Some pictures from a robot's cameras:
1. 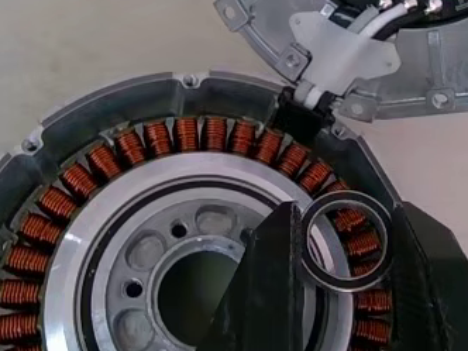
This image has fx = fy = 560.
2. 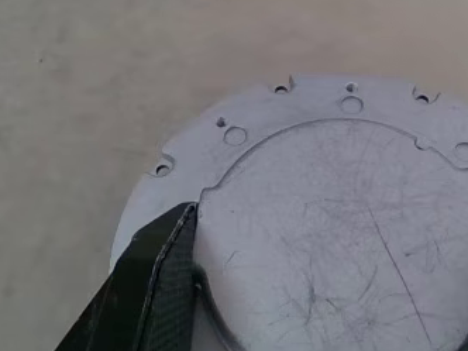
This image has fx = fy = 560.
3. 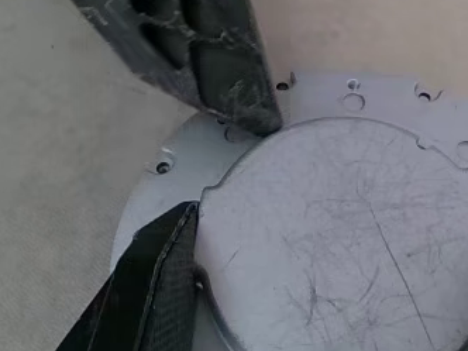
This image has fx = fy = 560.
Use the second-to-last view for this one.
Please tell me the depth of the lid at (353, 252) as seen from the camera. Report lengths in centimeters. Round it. about 10cm
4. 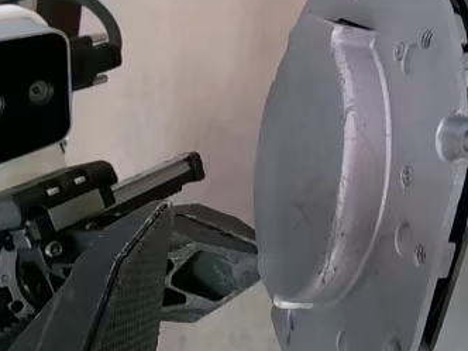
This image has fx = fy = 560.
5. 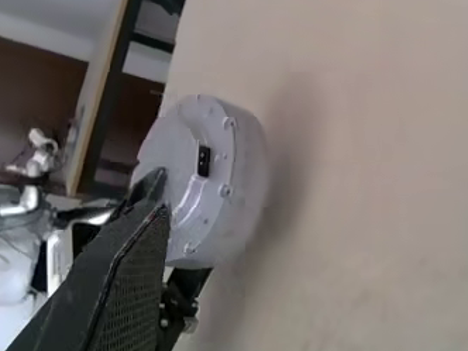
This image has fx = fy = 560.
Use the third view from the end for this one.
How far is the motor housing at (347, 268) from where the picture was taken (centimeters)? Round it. about 10cm
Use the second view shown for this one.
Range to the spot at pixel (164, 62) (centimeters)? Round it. about 19cm
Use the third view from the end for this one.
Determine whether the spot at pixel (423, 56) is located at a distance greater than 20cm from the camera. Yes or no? no
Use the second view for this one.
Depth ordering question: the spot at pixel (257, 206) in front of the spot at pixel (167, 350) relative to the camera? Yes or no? no
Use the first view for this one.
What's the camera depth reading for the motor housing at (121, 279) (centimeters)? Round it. about 10cm
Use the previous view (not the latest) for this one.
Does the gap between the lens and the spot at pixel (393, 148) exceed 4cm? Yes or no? yes
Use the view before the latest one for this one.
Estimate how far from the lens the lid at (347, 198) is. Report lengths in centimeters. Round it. about 9cm
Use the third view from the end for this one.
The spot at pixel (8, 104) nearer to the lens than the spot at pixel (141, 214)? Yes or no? no
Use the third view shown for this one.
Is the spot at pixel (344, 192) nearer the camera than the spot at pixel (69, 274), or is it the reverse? the spot at pixel (344, 192)
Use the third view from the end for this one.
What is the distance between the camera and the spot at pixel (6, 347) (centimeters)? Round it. about 13cm
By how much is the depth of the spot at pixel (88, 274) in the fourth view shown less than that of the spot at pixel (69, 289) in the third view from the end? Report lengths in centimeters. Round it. 6cm
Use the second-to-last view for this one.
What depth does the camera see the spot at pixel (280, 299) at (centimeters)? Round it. about 11cm
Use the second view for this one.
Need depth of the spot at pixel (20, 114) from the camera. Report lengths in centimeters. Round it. about 18cm
